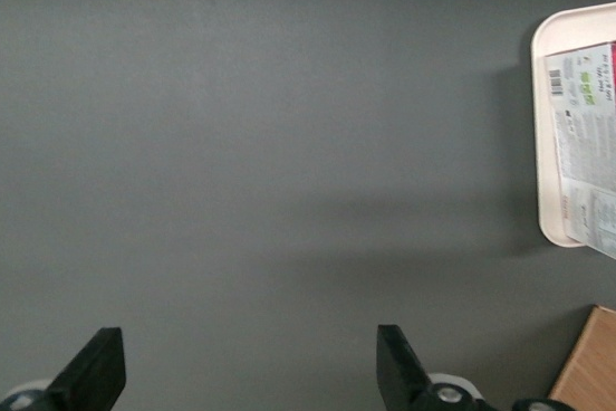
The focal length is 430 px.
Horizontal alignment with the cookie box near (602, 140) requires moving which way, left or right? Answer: Right
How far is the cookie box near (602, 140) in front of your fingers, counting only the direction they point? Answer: Roughly 272 mm
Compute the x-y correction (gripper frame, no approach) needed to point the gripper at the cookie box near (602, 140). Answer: Right 332 mm, up 57 mm
